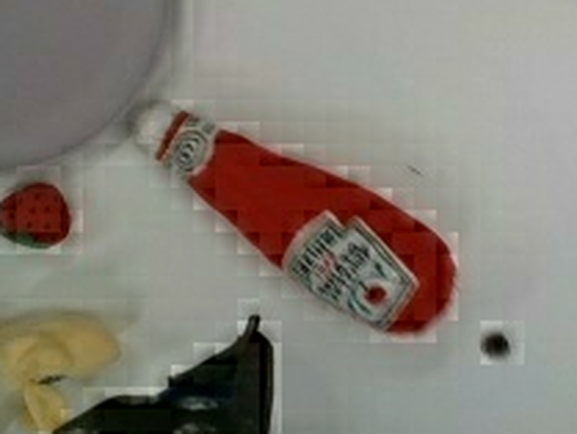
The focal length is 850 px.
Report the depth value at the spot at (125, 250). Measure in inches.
Approx. 21.9 in.

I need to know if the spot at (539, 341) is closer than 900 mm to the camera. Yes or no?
Yes.

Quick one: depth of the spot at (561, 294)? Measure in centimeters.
Approx. 53.8 cm.

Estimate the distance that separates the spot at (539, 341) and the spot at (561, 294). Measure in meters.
Approx. 0.033 m.

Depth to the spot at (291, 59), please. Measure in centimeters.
Approx. 56.1 cm.

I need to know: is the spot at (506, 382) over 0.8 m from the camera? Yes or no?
No.

